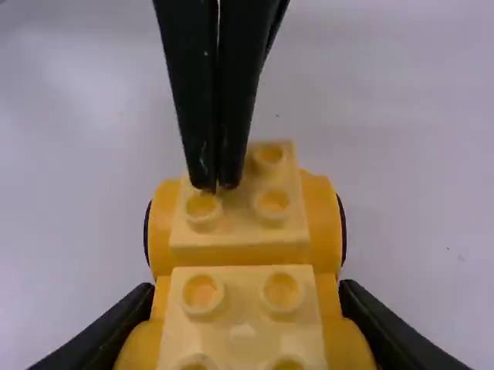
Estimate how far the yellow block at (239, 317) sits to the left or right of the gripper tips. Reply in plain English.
Estimate: 0.2cm left.

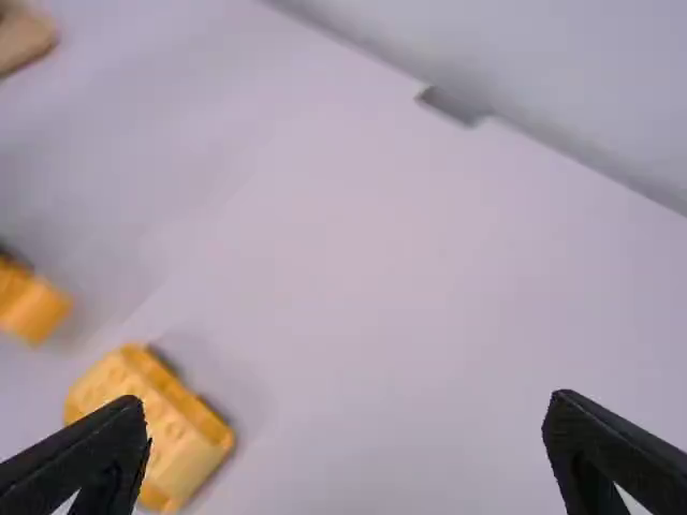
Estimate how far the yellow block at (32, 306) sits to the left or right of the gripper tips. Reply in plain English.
Estimate: 18.3cm left.

